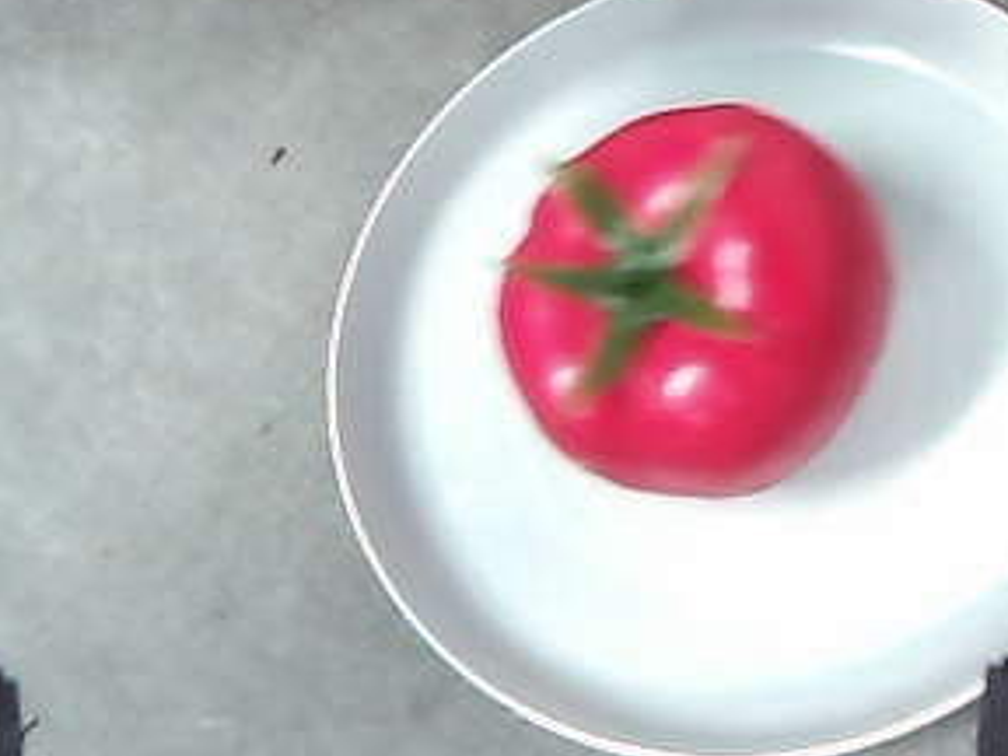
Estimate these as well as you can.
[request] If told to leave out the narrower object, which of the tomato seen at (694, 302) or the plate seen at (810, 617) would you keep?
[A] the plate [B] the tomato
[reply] A
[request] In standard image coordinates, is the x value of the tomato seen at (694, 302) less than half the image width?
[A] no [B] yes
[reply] A
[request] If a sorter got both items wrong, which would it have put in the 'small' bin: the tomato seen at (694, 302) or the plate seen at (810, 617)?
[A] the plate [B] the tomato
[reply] A
